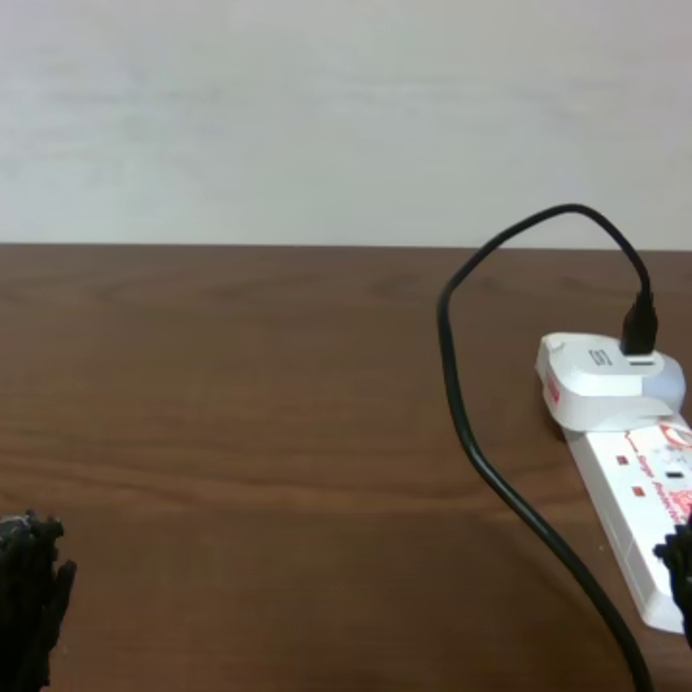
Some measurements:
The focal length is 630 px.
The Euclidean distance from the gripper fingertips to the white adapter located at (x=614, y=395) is 27 cm.
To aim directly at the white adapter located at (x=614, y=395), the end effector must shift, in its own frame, down.
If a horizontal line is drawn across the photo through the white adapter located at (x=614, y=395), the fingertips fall below it.
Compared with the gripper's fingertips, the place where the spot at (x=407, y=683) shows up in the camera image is lower.
